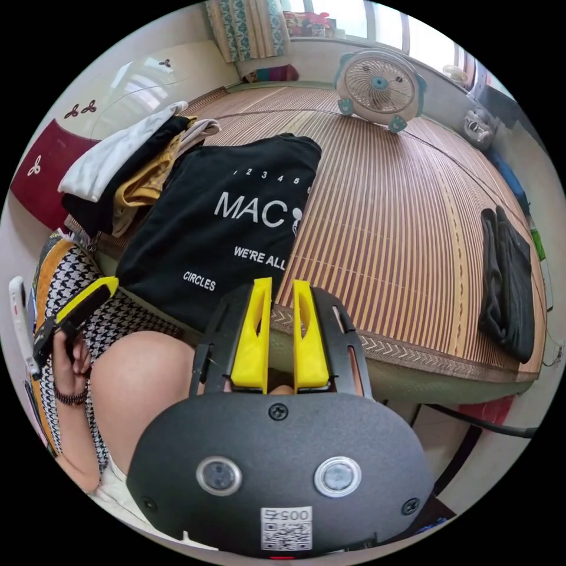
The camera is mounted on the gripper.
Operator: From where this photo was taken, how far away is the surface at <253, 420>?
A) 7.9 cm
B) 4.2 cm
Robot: B) 4.2 cm
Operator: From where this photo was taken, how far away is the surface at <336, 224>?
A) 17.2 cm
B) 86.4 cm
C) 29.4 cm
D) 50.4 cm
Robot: C) 29.4 cm
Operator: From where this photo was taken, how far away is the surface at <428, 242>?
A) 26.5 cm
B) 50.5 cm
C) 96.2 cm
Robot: A) 26.5 cm
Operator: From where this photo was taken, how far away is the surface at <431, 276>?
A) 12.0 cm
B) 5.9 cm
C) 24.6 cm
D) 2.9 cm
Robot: C) 24.6 cm
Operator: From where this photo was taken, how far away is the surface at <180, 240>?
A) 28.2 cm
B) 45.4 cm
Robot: A) 28.2 cm
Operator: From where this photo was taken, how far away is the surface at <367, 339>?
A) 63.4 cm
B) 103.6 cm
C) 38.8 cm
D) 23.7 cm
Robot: D) 23.7 cm
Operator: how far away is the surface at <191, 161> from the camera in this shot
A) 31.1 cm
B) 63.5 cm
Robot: A) 31.1 cm
